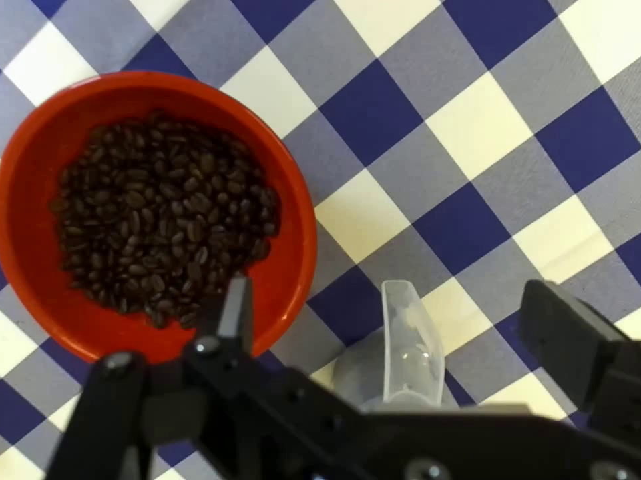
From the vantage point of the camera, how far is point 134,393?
9.7 centimetres

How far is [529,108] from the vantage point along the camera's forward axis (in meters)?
0.27

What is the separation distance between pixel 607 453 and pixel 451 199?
0.22 meters

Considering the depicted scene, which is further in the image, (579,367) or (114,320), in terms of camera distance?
(114,320)

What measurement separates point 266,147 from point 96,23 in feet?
0.41

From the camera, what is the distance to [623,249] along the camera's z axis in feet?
0.98

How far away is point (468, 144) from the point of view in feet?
0.92

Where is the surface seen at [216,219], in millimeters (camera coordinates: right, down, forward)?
(-59, -12, 276)

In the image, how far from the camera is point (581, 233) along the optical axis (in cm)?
29.5

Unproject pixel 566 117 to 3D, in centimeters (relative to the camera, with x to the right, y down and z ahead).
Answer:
(13.3, -6.6, 27.4)

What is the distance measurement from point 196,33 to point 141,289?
149 mm

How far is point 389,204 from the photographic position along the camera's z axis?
0.29 m

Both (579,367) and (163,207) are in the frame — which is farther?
(163,207)

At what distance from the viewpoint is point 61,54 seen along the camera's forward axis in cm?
26.3

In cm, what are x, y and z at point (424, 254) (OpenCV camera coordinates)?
(6.3, 0.9, 30.0)

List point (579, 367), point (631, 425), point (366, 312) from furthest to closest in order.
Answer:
point (366, 312) > point (579, 367) > point (631, 425)

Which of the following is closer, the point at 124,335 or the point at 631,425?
the point at 631,425

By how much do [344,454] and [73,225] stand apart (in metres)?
0.24

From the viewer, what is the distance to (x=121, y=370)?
0.336 ft

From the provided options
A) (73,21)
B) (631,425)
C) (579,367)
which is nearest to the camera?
(631,425)

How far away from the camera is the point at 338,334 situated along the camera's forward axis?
319mm

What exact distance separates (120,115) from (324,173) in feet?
0.38

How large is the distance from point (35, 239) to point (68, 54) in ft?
0.34
